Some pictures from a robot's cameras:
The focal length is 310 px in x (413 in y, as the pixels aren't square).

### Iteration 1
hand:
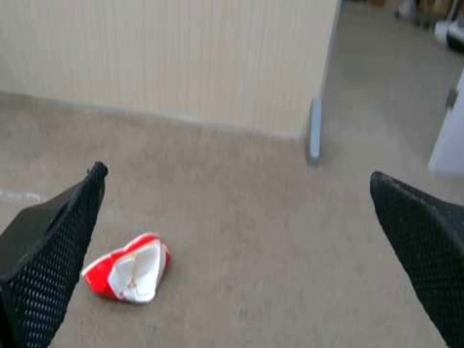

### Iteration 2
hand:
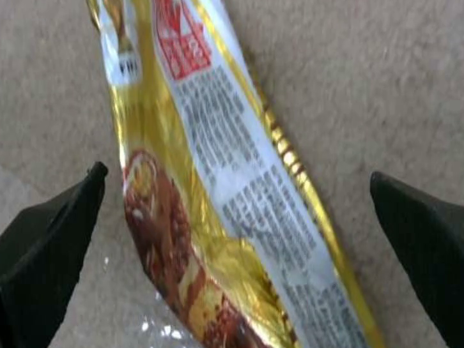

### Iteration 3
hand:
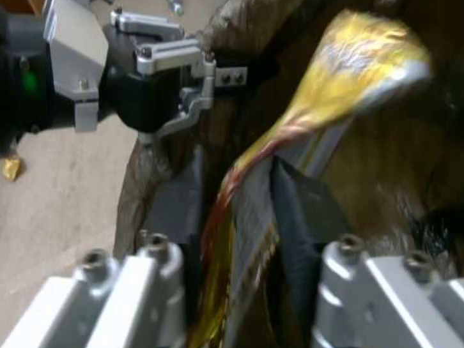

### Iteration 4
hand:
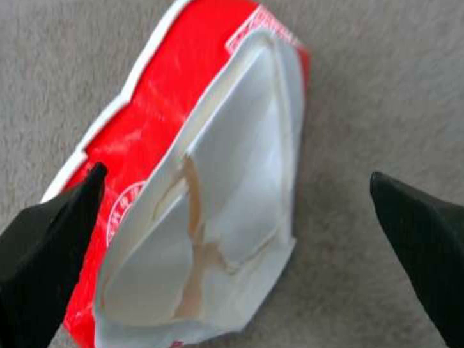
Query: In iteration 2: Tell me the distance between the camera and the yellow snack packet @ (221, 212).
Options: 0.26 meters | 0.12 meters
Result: 0.12 meters
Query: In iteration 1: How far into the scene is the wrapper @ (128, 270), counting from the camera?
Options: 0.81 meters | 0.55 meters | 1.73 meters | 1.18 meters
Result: 0.55 meters
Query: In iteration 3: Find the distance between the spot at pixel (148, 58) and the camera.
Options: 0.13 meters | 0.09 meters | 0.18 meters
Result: 0.18 meters
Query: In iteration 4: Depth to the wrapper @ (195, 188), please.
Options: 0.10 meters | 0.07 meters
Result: 0.10 meters
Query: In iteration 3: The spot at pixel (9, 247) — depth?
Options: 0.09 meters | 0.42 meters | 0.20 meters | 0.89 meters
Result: 0.89 meters
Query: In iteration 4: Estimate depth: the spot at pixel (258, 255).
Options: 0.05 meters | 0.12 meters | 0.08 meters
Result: 0.12 meters
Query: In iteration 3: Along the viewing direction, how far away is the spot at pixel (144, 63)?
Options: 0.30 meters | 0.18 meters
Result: 0.18 meters
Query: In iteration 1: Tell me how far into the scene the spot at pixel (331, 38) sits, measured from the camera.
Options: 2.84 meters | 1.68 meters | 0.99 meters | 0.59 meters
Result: 0.99 meters
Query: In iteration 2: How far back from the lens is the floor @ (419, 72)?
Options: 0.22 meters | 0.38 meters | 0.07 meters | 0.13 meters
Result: 0.13 meters
